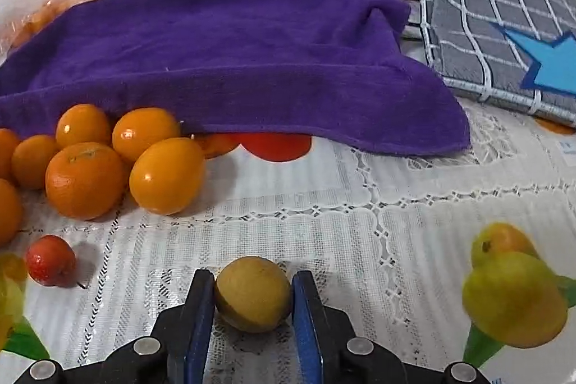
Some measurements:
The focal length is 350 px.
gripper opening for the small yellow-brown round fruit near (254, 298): 1.0 inches.
